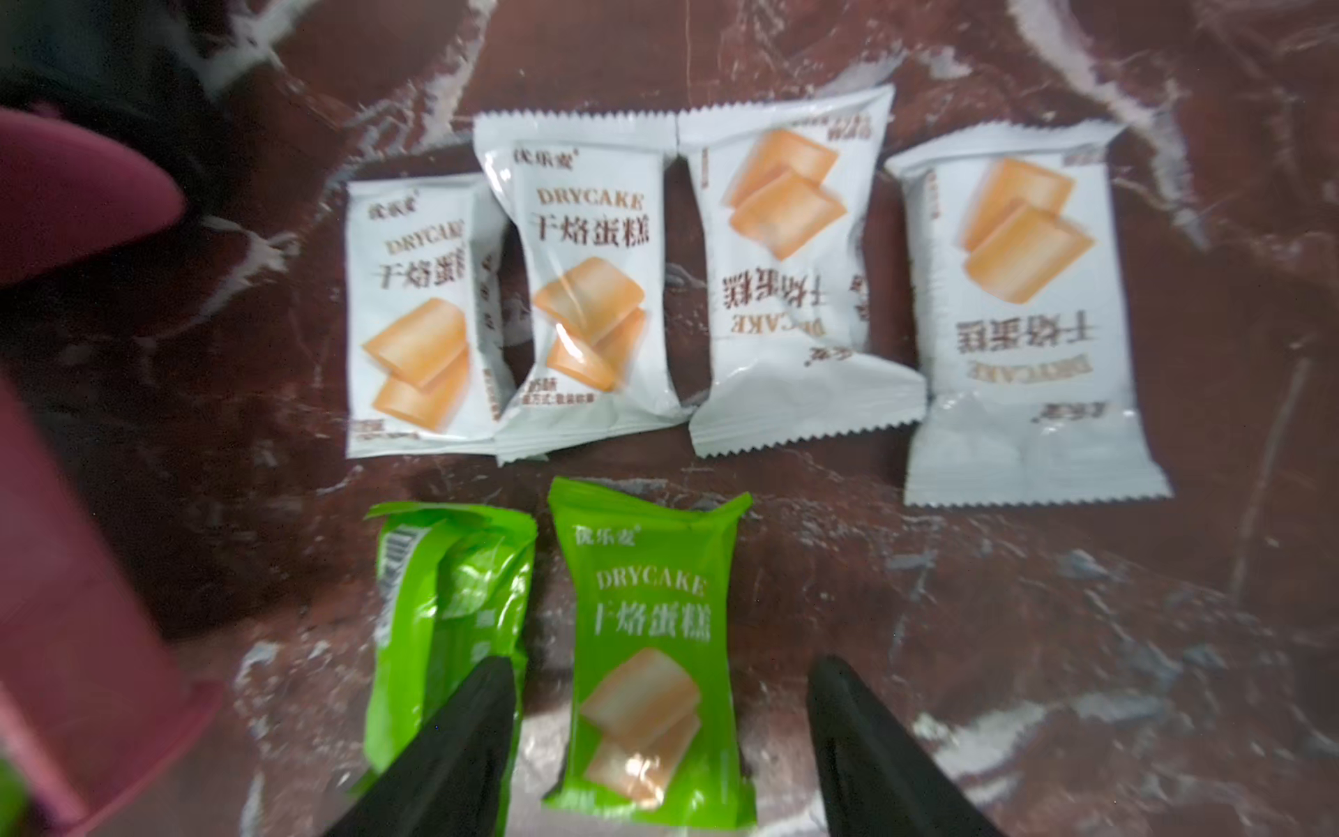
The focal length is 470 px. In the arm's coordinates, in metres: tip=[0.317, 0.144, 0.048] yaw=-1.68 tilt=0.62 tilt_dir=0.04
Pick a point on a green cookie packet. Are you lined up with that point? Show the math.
Green cookie packet: pixel (653, 751)
Where the gripper would land if it went straight down: (668, 650)
Gap right in the picture ≈ -0.003 m
Gap up in the picture ≈ -0.021 m
Picture right, in the arm's axes = (cos(yaw), sin(yaw)) = (cos(-1.68), sin(-1.68)) = (-0.109, -0.994)
Picture up, in the arm's axes = (-sin(yaw), cos(yaw)) = (0.994, -0.109)
Move = gap right * picture right + gap up * picture up = -0.003 * (-0.109, -0.994) + (-0.021) * (0.994, -0.109) = (-0.021, 0.005) m
Goal = tip + move = (0.317, 0.144) + (-0.021, 0.005) = (0.296, 0.149) m
Length of the move = sqrt((-0.021)^2 + 0.005^2) = 0.022 m
Lined up (within 0.02 m)? 0.022 >= 0.02, so no
